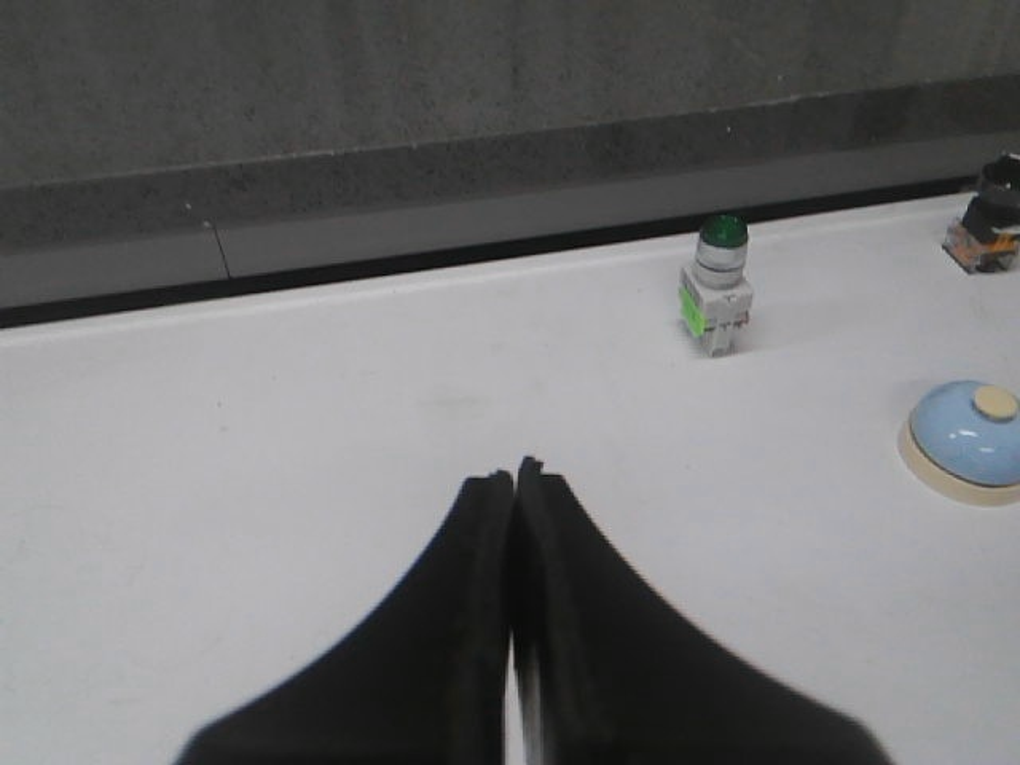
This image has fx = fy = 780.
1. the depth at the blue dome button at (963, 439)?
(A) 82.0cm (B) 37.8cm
(B) 37.8cm
